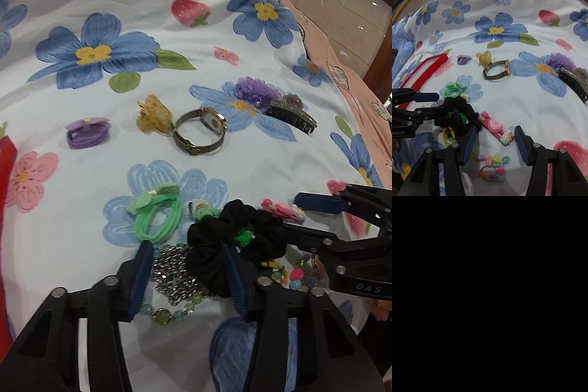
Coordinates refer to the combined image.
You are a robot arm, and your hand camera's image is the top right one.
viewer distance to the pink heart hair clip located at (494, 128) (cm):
12.2
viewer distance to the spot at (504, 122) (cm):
13.1
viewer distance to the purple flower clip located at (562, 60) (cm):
16.0
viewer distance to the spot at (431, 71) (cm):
26.4
